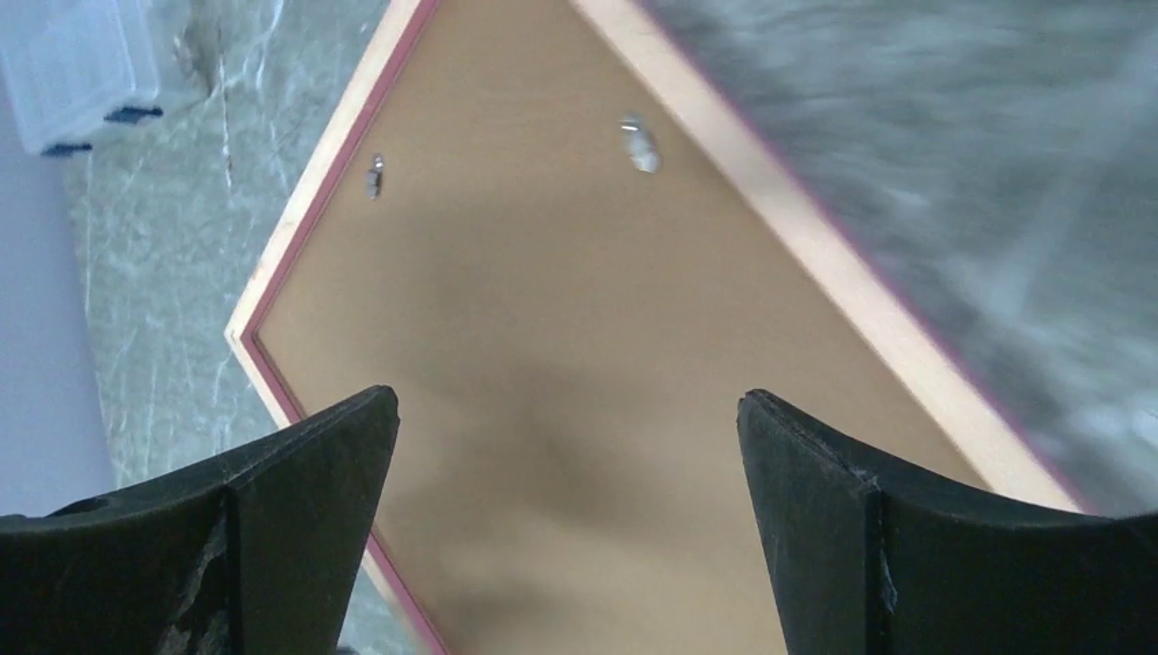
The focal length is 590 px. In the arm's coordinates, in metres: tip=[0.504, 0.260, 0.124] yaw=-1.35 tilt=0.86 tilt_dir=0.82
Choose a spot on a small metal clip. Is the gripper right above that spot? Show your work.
Small metal clip: at (637, 137)
Spot straight below the gripper: (720, 330)
Gap right in the image ≈ -0.037 m
Gap up in the image ≈ 0.075 m
Image right, in the arm's axes = (cos(yaw), sin(yaw)) = (cos(-1.35), sin(-1.35)) = (0.219, -0.976)
Image up, in the arm's axes = (-sin(yaw), cos(yaw)) = (0.976, 0.219)
Move = gap right × image right + gap up × image up = -0.037 × (0.219, -0.976) + 0.075 × (0.976, 0.219) = (0.065, 0.053) m
Goal = tip + move = (0.504, 0.260) + (0.065, 0.053) = (0.569, 0.313) m
Length of the move = √(0.065² + 0.053²) = 0.084 m
Lined up (within 0.02 m)? 0.084 ≥ 0.02, so no
